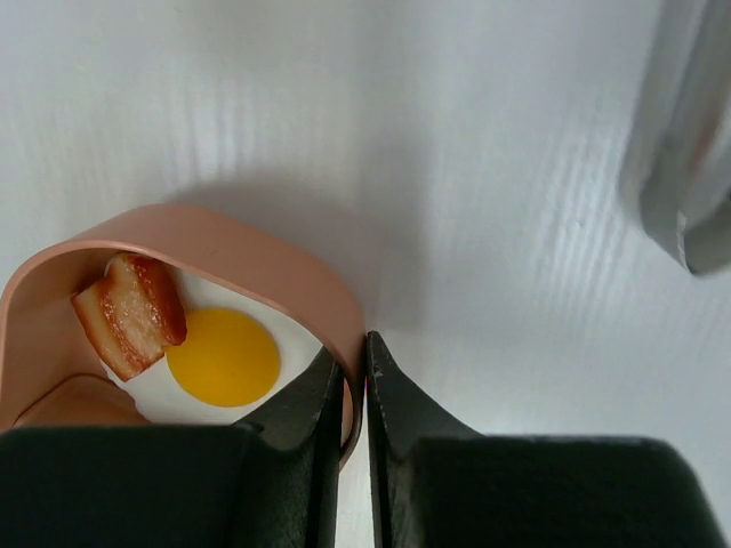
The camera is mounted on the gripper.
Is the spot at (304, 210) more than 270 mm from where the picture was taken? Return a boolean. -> False
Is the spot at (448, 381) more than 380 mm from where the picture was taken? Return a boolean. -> False
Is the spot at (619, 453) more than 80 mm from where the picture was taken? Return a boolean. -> False
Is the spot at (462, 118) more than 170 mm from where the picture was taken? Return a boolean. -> False
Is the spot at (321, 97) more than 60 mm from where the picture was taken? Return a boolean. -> True
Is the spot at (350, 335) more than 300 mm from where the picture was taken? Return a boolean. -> False
